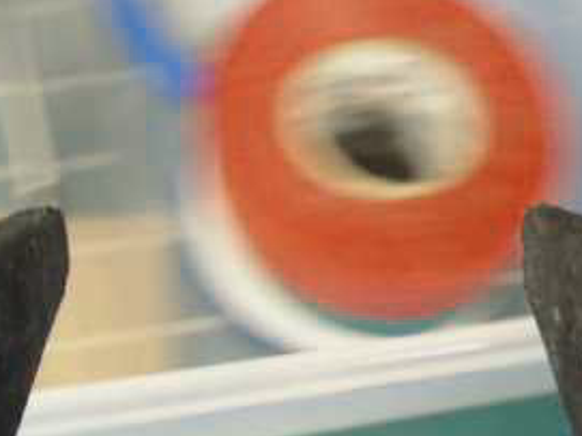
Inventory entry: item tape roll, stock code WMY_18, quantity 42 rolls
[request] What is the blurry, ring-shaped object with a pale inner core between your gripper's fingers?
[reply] A roll of tape
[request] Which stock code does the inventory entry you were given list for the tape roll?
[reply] The stock code listed for the tape roll is WMY_18.
[request] Estimate how far from the lens the red tape roll at (383, 134) is. Give it in centimetres. Leave out the unit.
[reply] 29
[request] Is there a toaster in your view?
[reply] No
[request] How far does the camera sit from the surface at (293, 299)? Give it in centimetres. Leave out the unit.
[reply] 30
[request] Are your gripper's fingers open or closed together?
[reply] Your gripper's fingers are open, with a wide gap between them.
